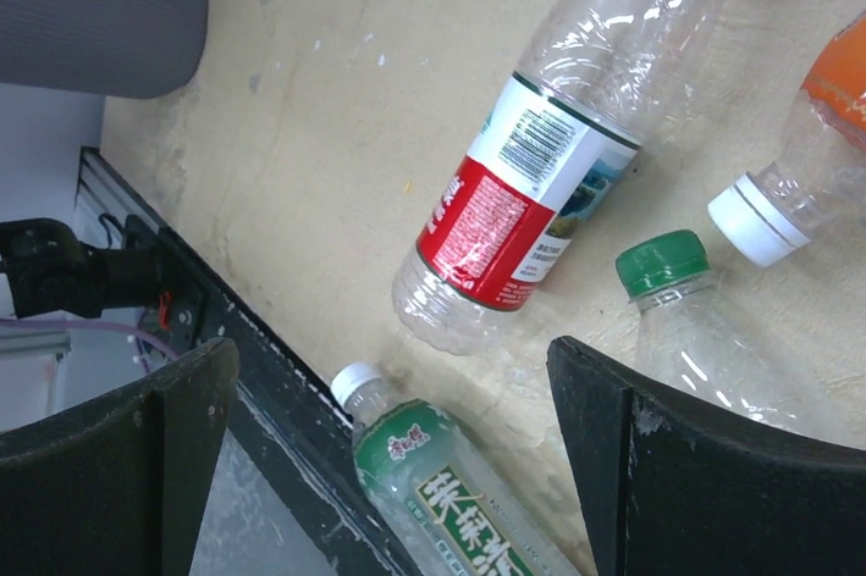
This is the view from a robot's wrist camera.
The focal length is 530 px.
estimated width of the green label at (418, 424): 0.026 metres.
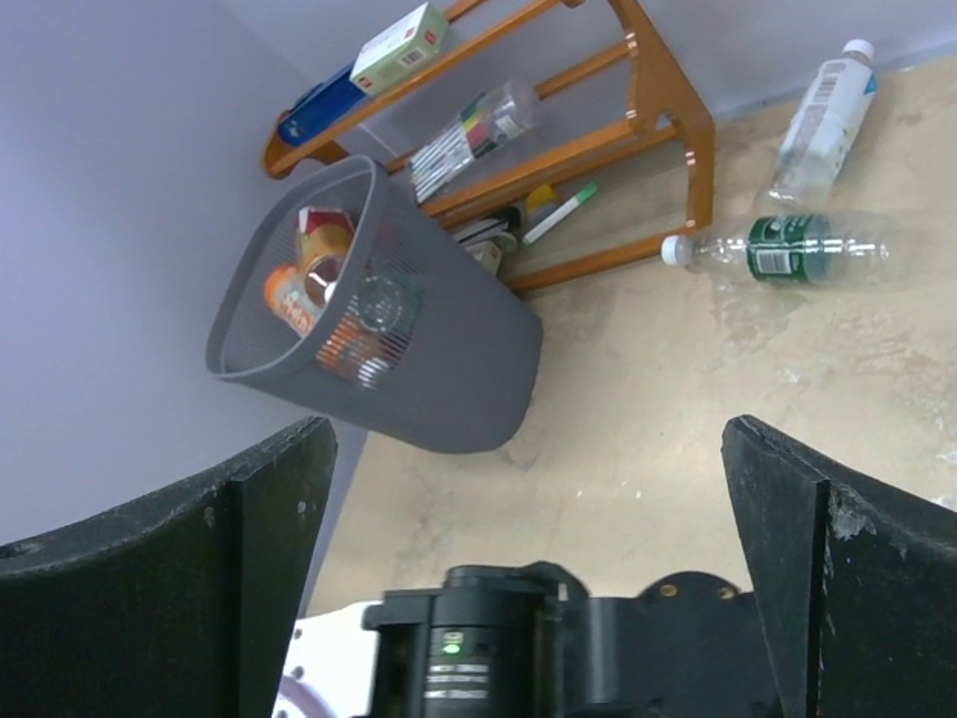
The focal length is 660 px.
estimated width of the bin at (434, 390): 0.231 metres.
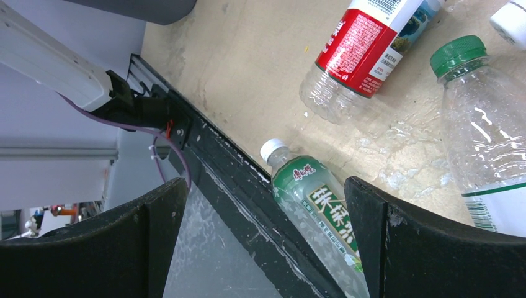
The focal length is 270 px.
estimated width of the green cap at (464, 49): 0.016 metres.
